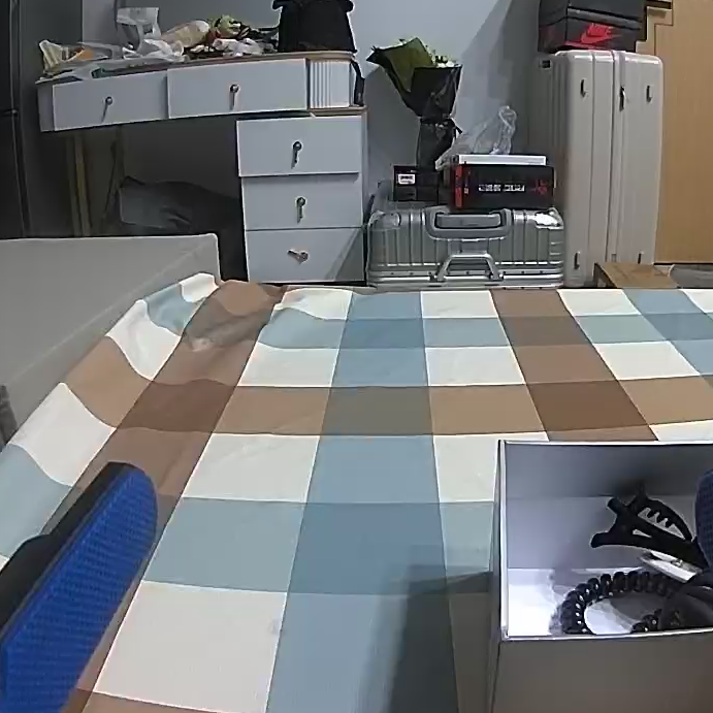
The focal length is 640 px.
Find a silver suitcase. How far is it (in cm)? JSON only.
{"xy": [414, 244], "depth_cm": 148.9}
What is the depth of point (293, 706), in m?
0.174
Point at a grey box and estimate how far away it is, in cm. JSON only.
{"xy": [689, 691], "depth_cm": 13.3}
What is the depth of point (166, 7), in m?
1.855
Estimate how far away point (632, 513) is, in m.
0.218
